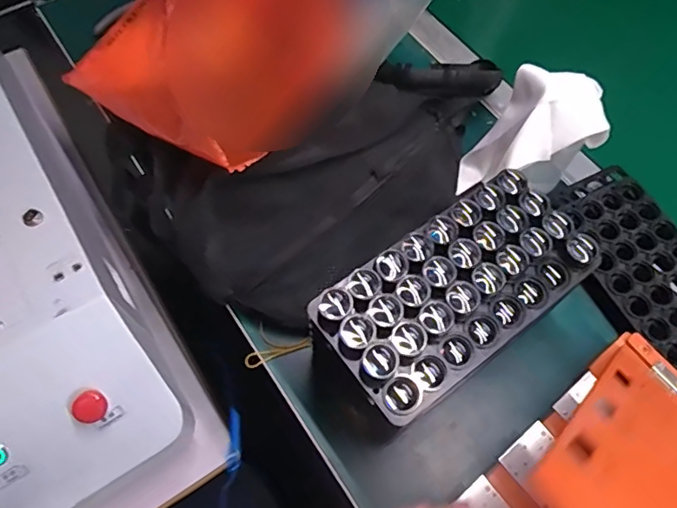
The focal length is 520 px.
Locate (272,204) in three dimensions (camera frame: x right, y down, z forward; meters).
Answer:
(-0.059, -0.044, 0.474)

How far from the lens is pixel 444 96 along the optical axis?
53.2 cm

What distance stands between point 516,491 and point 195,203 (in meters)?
0.341

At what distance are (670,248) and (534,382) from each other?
0.180m

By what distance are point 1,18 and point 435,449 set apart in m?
1.549

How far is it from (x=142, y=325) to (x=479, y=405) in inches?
14.74

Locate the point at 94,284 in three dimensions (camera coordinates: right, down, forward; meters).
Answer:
(-0.225, 0.028, 0.493)

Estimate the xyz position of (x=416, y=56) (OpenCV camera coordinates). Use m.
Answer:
(0.092, -0.231, 0.613)

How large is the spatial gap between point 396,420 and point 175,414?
298mm

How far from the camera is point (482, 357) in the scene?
0.344 meters

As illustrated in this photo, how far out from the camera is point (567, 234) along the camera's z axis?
371mm

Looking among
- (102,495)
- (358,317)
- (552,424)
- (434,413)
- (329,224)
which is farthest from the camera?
(102,495)

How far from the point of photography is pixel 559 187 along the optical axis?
20.11 inches

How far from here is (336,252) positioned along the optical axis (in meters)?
0.492

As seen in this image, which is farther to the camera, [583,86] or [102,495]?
[102,495]

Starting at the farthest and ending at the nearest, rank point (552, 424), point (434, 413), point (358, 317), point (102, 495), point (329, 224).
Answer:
1. point (102, 495)
2. point (329, 224)
3. point (434, 413)
4. point (552, 424)
5. point (358, 317)

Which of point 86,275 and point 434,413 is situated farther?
point 86,275

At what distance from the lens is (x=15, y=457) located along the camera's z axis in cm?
48.8

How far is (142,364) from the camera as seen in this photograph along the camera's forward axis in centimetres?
51.4

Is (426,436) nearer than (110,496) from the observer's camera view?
Yes

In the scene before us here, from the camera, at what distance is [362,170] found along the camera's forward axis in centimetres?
49.9

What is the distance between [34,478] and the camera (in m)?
0.497

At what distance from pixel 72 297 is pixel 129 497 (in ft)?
0.768
